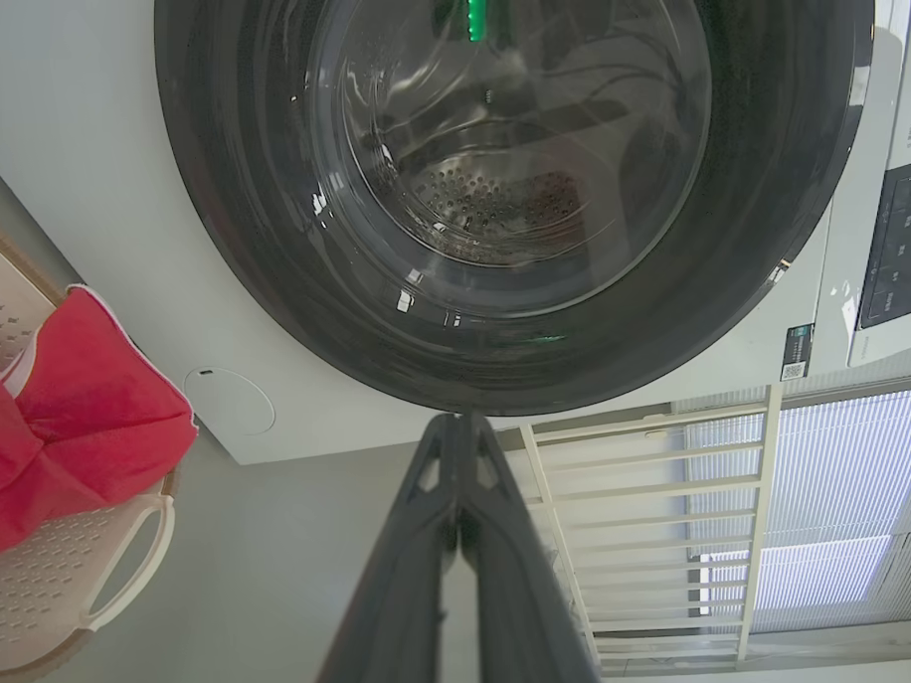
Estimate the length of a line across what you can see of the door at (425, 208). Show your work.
Physical span ~ 45.3 cm
Endpoints: (196, 208), (824, 208)
Span in the image = 824 - 196 = 628 px
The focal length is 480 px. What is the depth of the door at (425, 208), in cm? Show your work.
Depth = focal length * physical span / span in the image = 480 * 45.3 / 628 = 34.6 cm
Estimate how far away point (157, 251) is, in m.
0.439
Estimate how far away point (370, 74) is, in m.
0.373
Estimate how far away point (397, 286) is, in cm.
42.5
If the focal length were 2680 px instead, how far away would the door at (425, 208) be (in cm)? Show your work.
Depth = focal length * physical span / span in the image = 2680 * 45.3 / 628 = 193.3 cm
